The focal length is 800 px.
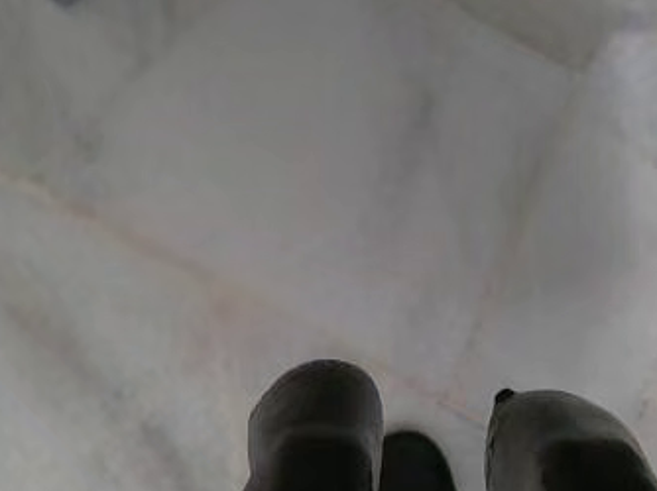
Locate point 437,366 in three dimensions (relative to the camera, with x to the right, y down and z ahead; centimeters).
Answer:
(8.6, 9.6, 61.5)

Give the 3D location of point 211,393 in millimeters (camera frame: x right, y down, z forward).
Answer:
(-92, 117, 616)

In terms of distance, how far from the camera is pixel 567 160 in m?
0.636

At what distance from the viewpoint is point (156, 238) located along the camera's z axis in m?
0.634

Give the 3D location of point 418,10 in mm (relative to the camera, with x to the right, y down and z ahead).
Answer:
(73, -189, 658)

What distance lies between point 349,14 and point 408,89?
0.078 metres

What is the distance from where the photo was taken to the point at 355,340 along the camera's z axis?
0.620 meters

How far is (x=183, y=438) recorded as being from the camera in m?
0.612

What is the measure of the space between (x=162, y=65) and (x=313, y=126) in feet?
0.428

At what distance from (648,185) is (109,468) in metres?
0.483

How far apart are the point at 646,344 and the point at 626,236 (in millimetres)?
88

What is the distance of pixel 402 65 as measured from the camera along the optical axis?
65.2 centimetres

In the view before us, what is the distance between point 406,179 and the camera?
0.638 metres

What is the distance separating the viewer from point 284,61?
25.74 inches

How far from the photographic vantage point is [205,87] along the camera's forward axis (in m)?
0.651

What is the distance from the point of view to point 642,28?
650 millimetres

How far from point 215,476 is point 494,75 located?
38.9 cm

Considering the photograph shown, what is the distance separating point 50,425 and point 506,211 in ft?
1.304
